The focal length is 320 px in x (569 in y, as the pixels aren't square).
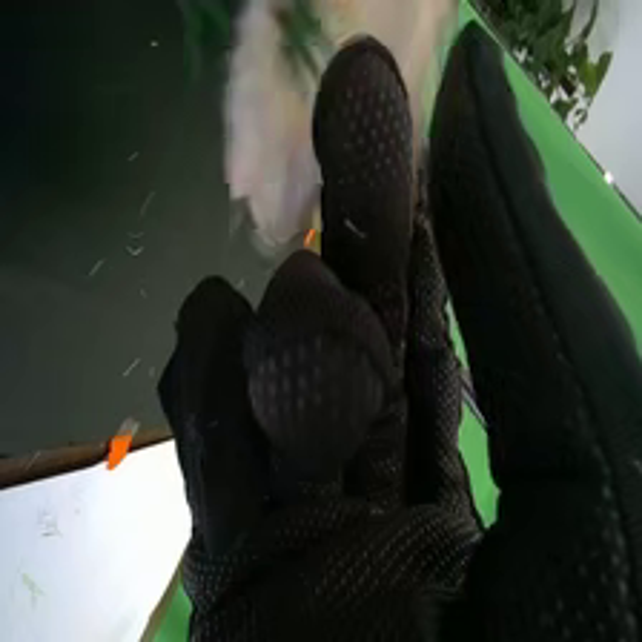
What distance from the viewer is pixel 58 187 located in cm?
8.4

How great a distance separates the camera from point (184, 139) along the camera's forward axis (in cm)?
11.5

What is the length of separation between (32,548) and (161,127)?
117 millimetres

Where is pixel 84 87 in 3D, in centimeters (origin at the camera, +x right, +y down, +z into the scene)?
(-6.0, -3.2, 8.0)

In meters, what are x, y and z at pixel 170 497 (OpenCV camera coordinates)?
(-0.120, 0.078, 0.251)

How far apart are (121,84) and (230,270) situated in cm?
9.5

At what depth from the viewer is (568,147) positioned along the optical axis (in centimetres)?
116.7

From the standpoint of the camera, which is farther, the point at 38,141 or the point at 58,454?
the point at 58,454

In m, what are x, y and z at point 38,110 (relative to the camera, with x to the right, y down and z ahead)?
(-0.066, -0.027, 0.074)

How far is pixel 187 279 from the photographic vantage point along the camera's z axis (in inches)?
5.90

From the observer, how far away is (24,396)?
0.10 meters

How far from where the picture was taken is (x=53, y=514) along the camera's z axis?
0.446 feet

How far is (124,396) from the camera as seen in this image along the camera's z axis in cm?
14.7

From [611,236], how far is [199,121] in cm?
146.3

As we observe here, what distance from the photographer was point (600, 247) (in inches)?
44.42

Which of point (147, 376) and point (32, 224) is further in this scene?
point (147, 376)

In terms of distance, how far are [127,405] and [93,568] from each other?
0.08m

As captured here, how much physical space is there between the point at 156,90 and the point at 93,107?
0.060 ft

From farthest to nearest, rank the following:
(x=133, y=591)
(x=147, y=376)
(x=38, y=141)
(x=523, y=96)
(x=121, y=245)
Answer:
(x=523, y=96) → (x=133, y=591) → (x=147, y=376) → (x=121, y=245) → (x=38, y=141)

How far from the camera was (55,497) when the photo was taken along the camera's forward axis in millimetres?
133

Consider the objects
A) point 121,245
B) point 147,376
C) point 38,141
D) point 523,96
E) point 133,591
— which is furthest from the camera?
point 523,96

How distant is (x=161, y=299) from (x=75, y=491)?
6.2 cm

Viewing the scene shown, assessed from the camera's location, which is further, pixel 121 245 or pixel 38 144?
pixel 121 245
